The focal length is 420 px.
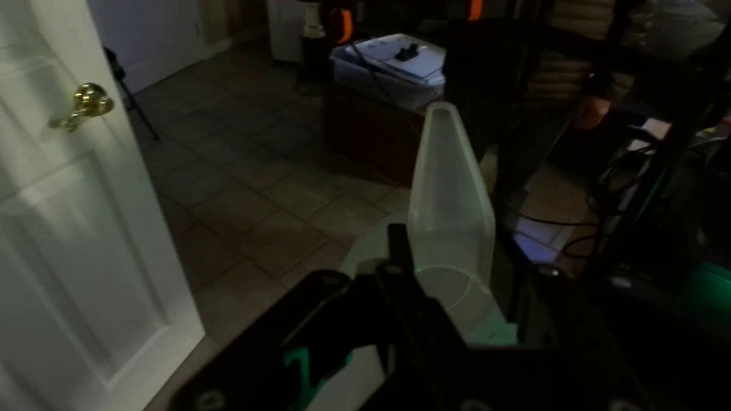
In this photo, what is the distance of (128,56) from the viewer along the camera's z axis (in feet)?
10.656

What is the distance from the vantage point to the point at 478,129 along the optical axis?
1265 millimetres

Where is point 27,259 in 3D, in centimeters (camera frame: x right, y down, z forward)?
(-69.4, 10.6, 85.3)

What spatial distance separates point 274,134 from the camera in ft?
9.730

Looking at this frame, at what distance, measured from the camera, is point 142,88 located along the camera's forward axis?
11.354 ft

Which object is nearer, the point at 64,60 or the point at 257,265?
the point at 64,60

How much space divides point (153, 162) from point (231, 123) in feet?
2.119

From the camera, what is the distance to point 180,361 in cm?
151.3

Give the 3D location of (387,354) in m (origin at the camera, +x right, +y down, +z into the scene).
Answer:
(0.005, 0.040, 0.112)

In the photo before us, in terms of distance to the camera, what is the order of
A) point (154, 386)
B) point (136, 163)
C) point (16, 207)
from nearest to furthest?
point (16, 207)
point (136, 163)
point (154, 386)

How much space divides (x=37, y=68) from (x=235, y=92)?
2.847 m

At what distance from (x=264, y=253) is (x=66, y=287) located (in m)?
1.127

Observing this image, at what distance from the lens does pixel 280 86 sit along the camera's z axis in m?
3.588

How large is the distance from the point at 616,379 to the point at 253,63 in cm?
428.9

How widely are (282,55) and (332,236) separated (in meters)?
2.481

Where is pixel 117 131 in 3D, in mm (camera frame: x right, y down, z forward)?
(-587, -178, 980)

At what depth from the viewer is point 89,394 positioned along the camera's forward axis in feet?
3.718

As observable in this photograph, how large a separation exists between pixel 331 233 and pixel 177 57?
258.4 centimetres

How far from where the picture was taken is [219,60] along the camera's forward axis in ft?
13.269

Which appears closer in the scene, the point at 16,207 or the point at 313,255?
the point at 16,207

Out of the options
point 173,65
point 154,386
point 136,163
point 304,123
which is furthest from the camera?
point 173,65

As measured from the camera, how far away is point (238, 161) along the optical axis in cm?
271.1
